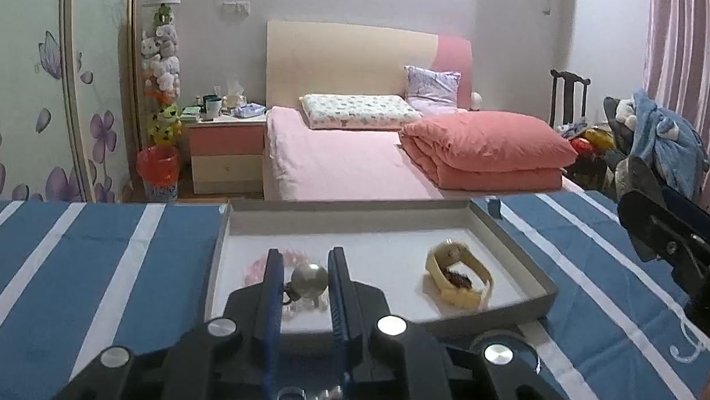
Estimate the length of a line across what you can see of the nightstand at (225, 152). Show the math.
Physical size ≈ 46.4 cm
Edge pixels: (225, 115), (227, 193)
Size in the image = sqrt((227 - 225)^2 + (193 - 115)^2) = 78 px
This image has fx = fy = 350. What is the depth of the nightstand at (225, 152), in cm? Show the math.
Distance from the camera = focal length * physical size / size in the image = 350 * 46.4 / 78 = 208.2 cm
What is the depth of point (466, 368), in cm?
6.7
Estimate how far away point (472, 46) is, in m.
2.313
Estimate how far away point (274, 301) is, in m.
0.091
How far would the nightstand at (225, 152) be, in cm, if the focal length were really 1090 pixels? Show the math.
Distance from the camera = focal length * physical size / size in the image = 1090 * 46.4 / 78 = 648.4 cm
